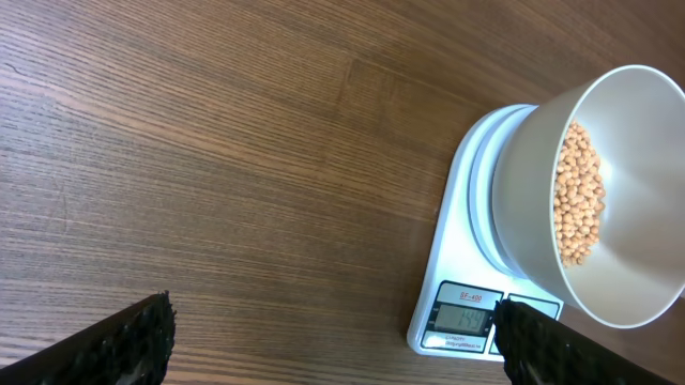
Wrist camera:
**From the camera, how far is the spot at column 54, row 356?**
6.1 cm

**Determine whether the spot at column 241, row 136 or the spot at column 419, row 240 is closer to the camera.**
The spot at column 241, row 136

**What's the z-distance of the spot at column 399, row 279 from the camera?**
27.1 cm

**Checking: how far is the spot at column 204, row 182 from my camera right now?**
21.6 cm

